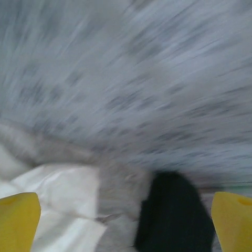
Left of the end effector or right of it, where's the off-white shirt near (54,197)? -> left
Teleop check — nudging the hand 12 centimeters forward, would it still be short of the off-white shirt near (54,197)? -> Yes.
